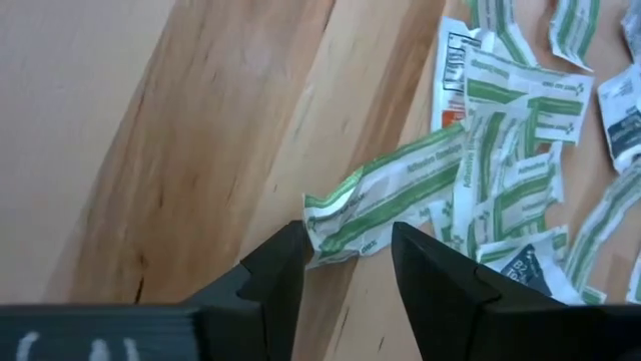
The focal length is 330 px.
Operator: Measuring how far the white packet at (619, 90) is from the green-striped packet at (384, 196), with the tape's end hooked on the white packet at (619, 90), which way does the tape run across the photo: right or left? Format: JSON
Robot: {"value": "left"}
Operator: If the green-striped packet at (384, 196) is towed to the left on screen, is it being pulled toward the white packet at (619, 90)? Format: JSON
Robot: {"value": "no"}
Operator: With depth measured from the camera, does `depth(the green-striped packet at (384, 196)) > depth(the white packet at (619, 90))` hold? Format: JSON
Robot: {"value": "no"}
Operator: Suppose the white packet at (619, 90) were placed in the green-striped packet at (384, 196)'s spot. Would it appear smaller in the camera image than it does now? Format: JSON
Robot: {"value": "no"}
